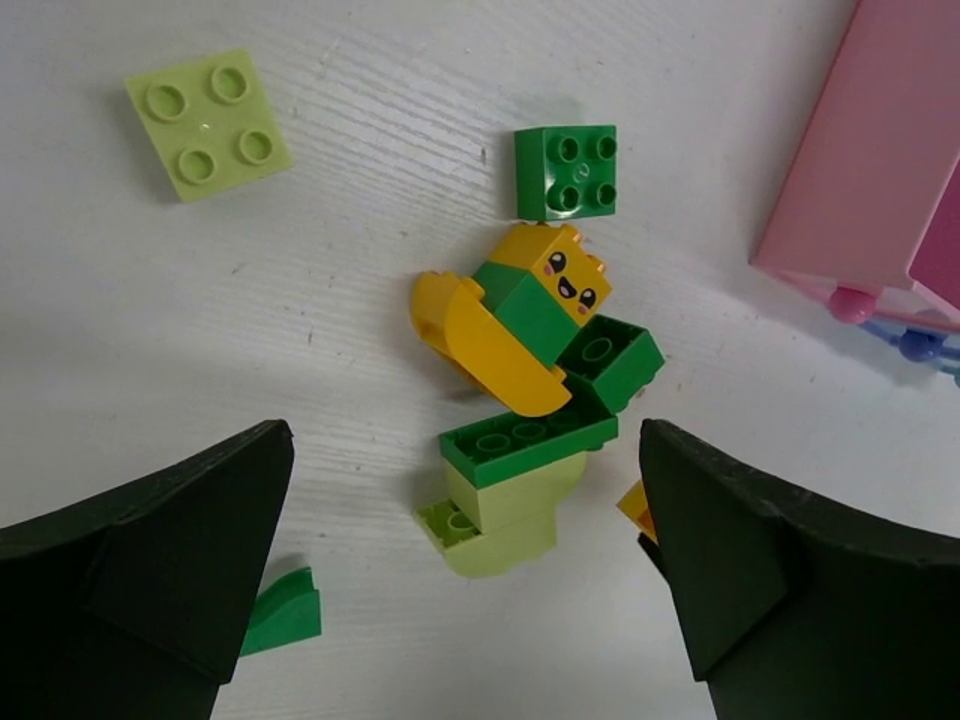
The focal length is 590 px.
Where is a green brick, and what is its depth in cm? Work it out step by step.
Pixel: (564, 164)
Edges: (516, 173), (615, 173)
Apparent span = 615 − 516 = 99 px
Real span ≈ 3.6 cm
Distance = focal length × real span / apparent span = 590 × 3.6 / 99 = 21.5 cm
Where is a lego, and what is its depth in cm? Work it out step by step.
Pixel: (204, 111)
Edges: (153, 145), (266, 99)
Apparent span = √((266 − 153)² + (145 − 99)²) = 122 px
Real span ≈ 3.1 cm
Distance = focal length × real span / apparent span = 590 × 3.1 / 122 = 15.0 cm
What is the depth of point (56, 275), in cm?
16.1
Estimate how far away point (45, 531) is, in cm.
8.1
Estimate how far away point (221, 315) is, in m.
0.183
